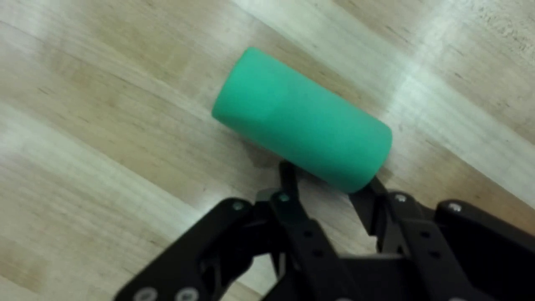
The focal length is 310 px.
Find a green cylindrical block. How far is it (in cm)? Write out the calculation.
Location: (273, 105)
Edges: (228, 79), (379, 167)
Span in pixels = sqrt((379 - 228)**2 + (167 - 79)**2) = 175 px
True span ~ 7.5 cm
Distance = focal length * true span / span in pixels = 310 * 7.5 / 175 = 13.3 cm
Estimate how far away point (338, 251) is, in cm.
18.1
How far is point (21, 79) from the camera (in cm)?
16.3
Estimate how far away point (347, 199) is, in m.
0.174
